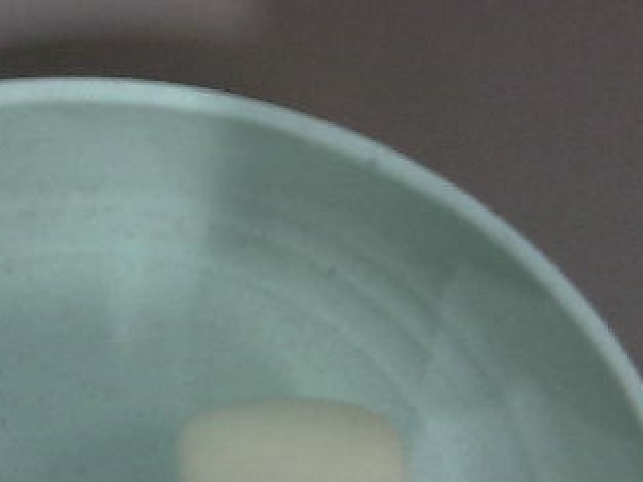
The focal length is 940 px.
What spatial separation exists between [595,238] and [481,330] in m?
0.031

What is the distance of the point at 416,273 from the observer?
154mm

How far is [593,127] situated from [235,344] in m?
0.072

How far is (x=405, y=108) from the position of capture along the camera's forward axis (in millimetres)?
159

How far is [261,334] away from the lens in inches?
6.34

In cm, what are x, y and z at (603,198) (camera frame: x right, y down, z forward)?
(4.9, -0.8, 17.1)

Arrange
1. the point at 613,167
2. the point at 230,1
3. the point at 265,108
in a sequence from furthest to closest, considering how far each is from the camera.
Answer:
the point at 613,167
the point at 230,1
the point at 265,108

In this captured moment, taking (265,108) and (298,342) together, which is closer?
(265,108)

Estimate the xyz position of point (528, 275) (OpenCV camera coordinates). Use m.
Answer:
(0.030, 0.005, 0.145)

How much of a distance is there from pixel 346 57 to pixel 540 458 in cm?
7.5

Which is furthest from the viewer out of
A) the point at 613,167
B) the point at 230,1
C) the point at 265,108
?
the point at 613,167

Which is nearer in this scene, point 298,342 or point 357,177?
point 357,177

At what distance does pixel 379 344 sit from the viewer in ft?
0.537

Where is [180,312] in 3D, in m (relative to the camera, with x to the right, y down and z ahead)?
(-0.024, 0.012, 0.157)

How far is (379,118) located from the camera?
0.521ft

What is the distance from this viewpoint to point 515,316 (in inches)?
6.00

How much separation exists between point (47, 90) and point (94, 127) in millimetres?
11

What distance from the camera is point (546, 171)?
16.7 centimetres

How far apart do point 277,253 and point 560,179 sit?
0.051 m

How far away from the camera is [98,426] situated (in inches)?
6.30

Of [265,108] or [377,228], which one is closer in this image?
[265,108]

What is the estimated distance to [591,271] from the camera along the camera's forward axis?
0.174 metres

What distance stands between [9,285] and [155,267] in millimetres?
24
